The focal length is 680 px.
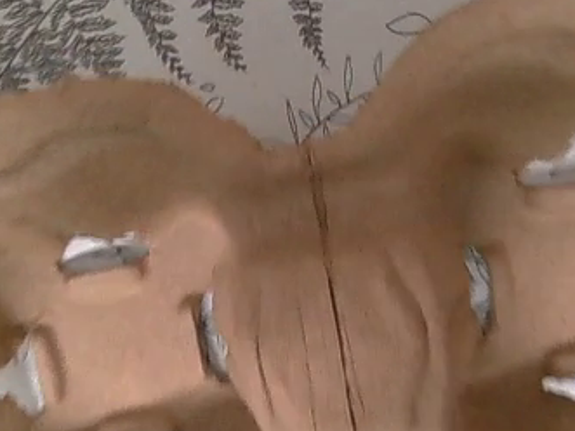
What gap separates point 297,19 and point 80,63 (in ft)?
0.17

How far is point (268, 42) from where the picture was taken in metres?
0.16

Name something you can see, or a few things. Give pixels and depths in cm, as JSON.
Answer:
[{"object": "carrier", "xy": [310, 346], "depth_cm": 11.3}]

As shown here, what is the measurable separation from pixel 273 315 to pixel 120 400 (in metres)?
0.07

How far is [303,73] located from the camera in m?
0.16

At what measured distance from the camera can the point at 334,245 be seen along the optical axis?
11.4cm

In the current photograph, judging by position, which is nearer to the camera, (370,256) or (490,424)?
(370,256)

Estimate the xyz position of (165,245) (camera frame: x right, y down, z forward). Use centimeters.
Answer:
(-2.8, 0.7, 15.8)

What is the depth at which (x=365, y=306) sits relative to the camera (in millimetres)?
112

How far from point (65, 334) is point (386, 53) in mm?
99

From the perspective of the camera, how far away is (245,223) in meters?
0.12

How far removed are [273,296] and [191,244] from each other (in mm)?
47

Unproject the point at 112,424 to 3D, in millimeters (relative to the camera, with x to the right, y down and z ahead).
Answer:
(-42, 50, 157)

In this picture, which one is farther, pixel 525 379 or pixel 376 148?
pixel 525 379

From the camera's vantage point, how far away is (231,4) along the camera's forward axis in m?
0.16

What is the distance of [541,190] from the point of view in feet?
0.49

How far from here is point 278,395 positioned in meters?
0.11

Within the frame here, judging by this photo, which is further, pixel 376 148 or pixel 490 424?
pixel 490 424
